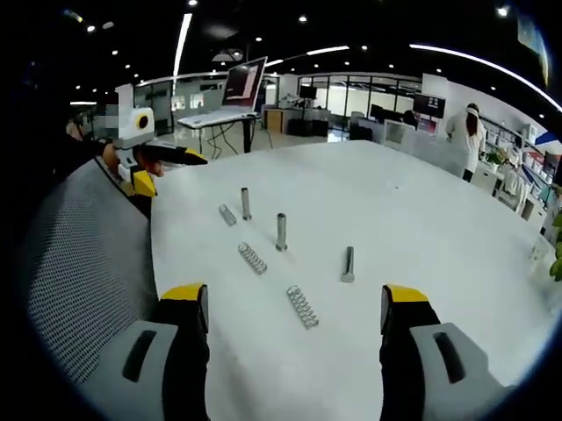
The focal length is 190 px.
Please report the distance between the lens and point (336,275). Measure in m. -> 0.215 m
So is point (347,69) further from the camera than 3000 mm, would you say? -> Yes
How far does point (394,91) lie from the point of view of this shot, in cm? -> 364.0 cm
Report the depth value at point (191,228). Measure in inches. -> 11.2 in
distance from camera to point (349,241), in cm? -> 26.8 cm
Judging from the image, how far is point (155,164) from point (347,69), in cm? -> 586.2 cm
